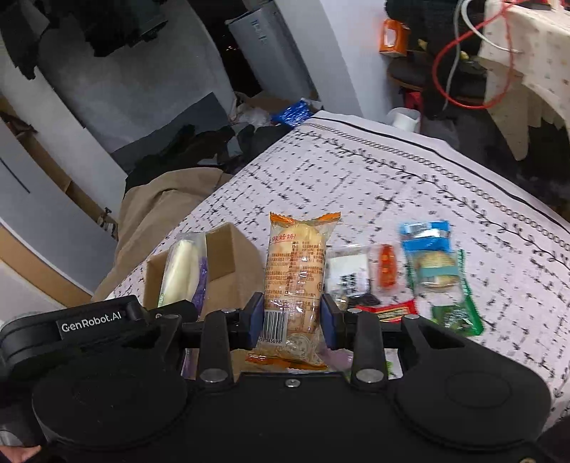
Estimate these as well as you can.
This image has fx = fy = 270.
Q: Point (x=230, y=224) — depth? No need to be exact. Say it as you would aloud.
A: Thirty-three centimetres.
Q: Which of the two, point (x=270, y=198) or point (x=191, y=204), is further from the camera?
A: Point (x=191, y=204).
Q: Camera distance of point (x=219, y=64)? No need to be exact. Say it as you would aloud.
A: One hundred sixty centimetres.
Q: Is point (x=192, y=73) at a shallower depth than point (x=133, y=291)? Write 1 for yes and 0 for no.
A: 0
